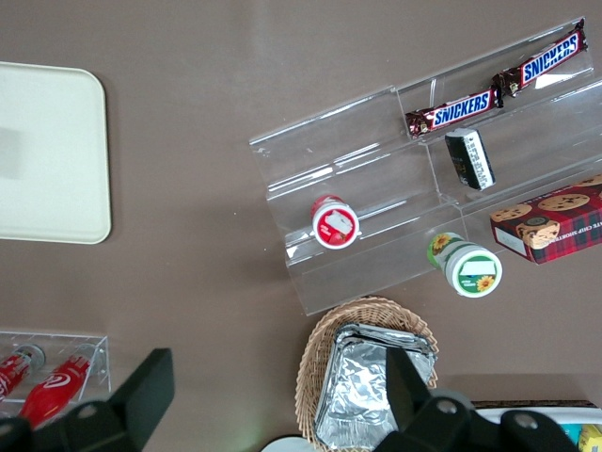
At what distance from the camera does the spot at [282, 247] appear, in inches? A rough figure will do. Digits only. 24
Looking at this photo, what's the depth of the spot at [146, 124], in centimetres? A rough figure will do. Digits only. 56
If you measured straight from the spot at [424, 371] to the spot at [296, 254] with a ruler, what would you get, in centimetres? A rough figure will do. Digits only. 26
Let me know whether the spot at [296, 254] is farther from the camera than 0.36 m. yes
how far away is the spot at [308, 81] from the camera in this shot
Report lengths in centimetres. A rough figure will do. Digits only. 55
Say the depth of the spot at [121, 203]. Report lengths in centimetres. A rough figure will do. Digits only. 59
